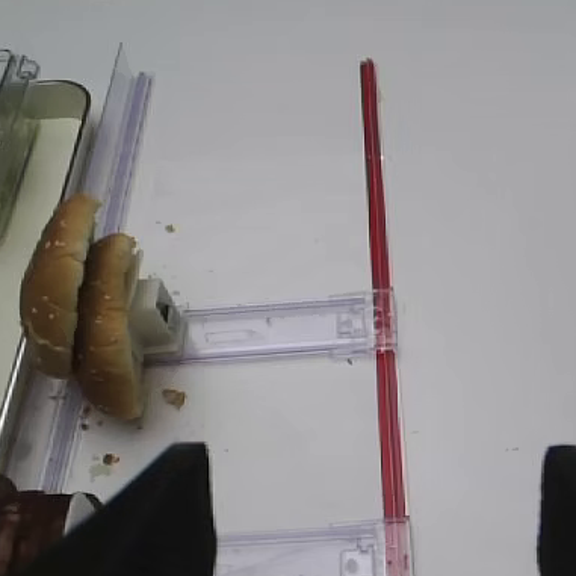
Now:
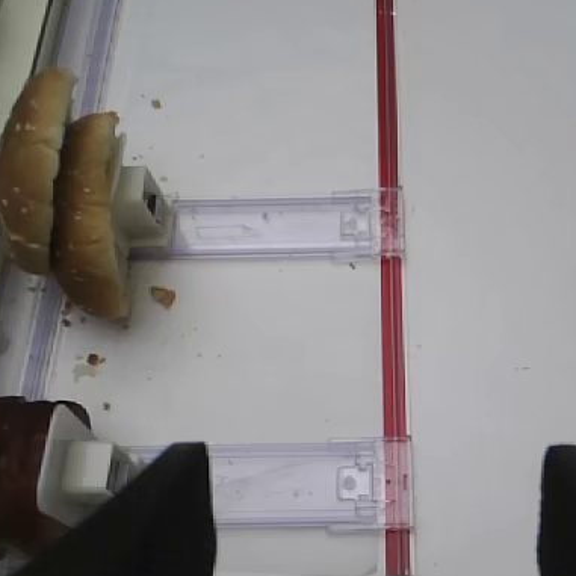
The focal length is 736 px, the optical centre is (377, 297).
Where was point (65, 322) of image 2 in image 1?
[83, 426]
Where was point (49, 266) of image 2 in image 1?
[71, 368]
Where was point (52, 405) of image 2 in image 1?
[70, 496]
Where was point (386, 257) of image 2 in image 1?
[380, 351]
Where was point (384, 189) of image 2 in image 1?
[377, 291]
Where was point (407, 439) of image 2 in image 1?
[406, 519]
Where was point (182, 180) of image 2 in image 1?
[193, 293]
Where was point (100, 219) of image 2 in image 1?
[118, 323]
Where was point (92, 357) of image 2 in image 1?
[108, 457]
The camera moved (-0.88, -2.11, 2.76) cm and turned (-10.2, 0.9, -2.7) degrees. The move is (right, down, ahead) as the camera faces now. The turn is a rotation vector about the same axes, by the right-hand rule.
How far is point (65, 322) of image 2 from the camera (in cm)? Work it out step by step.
Match in image 1: (83, 426)
Lens distortion: small
Without the rotation = (83, 426) rotated by (10.2, -0.9, 2.7) degrees = (71, 280)
Parallax in y = 280 - 322 = -42 px
Pixels from centre = 280 - 297 = -17 px
Depth = (focal length * move down - pixels from centre * move ahead) / parallax = (736 * (-2.11) - (-17) * 2.76) / (-42) = (-1552.96 - (-46.92)) / (-42) = -1506.04 / (-42) = 35.9 cm
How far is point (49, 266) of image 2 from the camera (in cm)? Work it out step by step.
Match in image 1: (71, 368)
Lens distortion: small
Without the rotation = (71, 368) rotated by (10.2, -0.9, 2.7) degrees = (57, 222)
Parallax in y = 222 - 266 = -44 px
Pixels from centre = 222 - 297 = -75 px
Depth = (focal length * move down - pixels from centre * move ahead) / parallax = (736 * (-2.11) - (-75) * 2.76) / (-44) = (-1552.96 - (-207)) / (-44) = -1345.96 / (-44) = 30.6 cm
